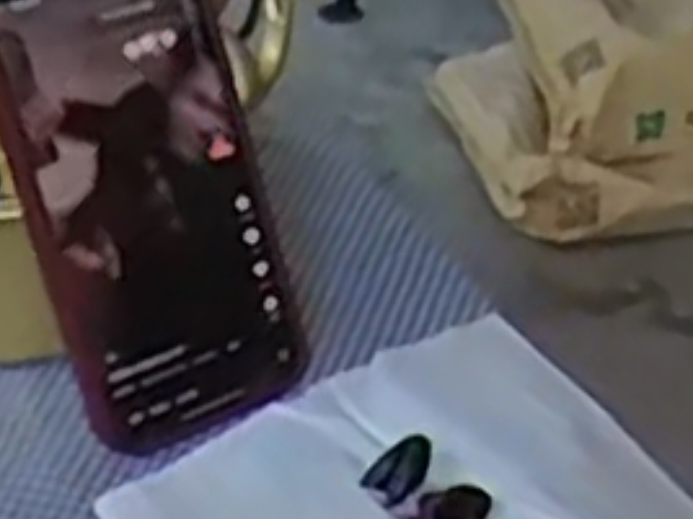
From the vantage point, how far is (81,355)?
528mm

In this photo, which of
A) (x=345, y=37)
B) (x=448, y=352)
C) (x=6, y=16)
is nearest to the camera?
(x=6, y=16)

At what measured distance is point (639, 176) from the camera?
85.32 inches

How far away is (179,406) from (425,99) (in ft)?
6.653

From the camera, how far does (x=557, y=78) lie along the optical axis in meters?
2.199

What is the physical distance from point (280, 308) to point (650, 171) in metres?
1.677

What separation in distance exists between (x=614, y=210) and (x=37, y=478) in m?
1.686

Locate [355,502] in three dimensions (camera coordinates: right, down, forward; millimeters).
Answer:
(3, 75, 509)

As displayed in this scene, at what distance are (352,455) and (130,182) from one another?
0.368ft

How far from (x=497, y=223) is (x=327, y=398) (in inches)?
65.65

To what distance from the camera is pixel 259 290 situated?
556 millimetres

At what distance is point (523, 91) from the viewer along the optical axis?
2.295 metres

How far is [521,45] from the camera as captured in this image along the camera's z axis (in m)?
2.452

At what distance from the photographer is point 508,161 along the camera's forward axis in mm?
2223

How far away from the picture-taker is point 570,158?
7.061ft

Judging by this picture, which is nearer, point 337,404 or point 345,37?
point 337,404

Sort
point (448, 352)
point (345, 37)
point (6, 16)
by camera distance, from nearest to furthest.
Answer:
point (6, 16), point (448, 352), point (345, 37)

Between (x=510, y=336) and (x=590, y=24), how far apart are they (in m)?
1.709

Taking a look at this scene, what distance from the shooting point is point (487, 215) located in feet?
7.173

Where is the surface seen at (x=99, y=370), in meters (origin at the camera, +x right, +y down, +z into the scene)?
(-0.077, 0.035, 0.527)

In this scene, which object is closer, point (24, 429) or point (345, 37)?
point (24, 429)

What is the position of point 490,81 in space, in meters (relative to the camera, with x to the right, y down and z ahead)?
(0.213, -0.266, 2.422)
